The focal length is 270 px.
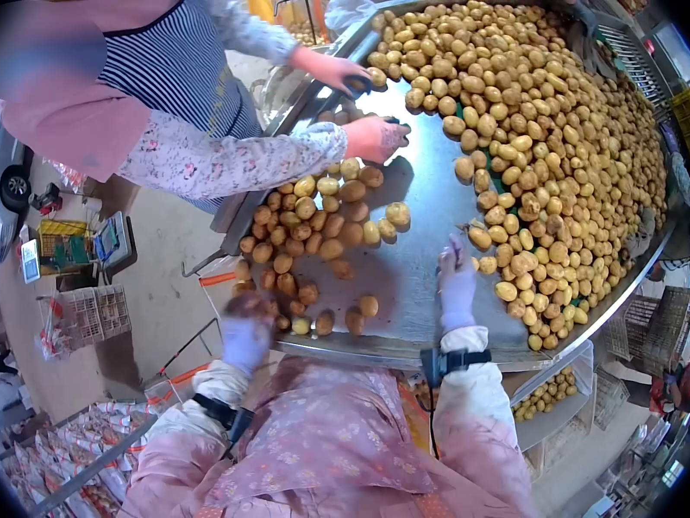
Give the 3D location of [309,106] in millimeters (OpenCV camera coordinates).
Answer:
(-73, -324, 495)

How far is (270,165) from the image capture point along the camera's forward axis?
32.3cm

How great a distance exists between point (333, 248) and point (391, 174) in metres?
0.201

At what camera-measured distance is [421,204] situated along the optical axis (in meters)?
0.537

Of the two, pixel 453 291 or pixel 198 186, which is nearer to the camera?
pixel 198 186

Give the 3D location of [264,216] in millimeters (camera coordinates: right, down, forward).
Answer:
(-161, -85, 512)

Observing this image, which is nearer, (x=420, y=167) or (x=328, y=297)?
(x=420, y=167)

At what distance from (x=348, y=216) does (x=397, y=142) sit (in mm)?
186

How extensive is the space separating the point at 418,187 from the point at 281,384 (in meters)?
0.550

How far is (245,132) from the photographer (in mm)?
499

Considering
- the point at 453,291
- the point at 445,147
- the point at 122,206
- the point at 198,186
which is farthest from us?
the point at 122,206

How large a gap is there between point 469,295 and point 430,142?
33.3 cm

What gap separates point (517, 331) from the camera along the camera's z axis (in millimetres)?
523

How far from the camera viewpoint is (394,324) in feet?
1.835

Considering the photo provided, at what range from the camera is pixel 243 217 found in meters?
0.532

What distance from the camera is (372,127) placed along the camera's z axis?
0.384 metres

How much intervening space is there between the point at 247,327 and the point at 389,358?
0.908 ft

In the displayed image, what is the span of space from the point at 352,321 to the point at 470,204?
0.360 meters

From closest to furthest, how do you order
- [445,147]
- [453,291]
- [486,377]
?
[486,377] < [453,291] < [445,147]

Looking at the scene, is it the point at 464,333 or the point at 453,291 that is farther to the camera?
the point at 453,291

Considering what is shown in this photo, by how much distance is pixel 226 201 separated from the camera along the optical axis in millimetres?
504

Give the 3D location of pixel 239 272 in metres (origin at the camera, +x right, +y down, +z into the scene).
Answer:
(-0.239, 0.031, 0.568)

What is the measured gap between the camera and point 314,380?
0.616 meters
